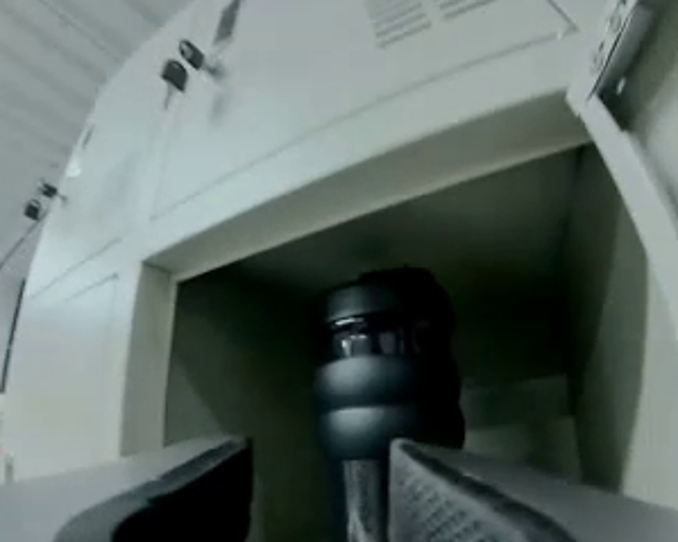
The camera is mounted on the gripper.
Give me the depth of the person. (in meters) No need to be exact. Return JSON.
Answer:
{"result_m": null}
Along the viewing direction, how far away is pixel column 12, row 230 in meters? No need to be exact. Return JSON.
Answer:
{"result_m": 2.62}
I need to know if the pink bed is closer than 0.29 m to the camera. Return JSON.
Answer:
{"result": null}
